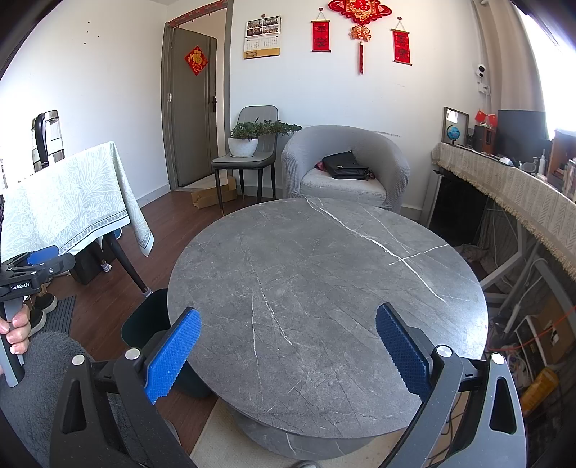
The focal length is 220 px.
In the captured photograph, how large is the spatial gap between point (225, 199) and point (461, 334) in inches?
75.47

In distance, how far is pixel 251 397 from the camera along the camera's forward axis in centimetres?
14.8

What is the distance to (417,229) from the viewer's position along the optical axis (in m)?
0.404

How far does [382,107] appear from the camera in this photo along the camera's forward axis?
51.68 inches

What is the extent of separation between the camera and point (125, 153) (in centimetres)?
155.3

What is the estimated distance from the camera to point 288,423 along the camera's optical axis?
129mm

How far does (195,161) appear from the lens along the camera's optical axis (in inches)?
97.29

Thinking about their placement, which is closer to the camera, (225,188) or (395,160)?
(395,160)

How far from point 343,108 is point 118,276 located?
6.226 ft

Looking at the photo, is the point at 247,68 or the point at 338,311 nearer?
the point at 338,311

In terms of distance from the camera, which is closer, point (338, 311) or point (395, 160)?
point (338, 311)

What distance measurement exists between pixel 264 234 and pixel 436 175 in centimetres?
147.4

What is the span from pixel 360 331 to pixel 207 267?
0.708ft

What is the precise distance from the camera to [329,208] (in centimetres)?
47.9

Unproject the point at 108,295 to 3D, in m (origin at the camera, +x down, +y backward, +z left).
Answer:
(0.278, -0.871, 0.957)

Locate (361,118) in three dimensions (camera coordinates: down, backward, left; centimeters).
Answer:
(-93.7, -140.8, -56.0)

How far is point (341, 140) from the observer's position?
4.751 ft
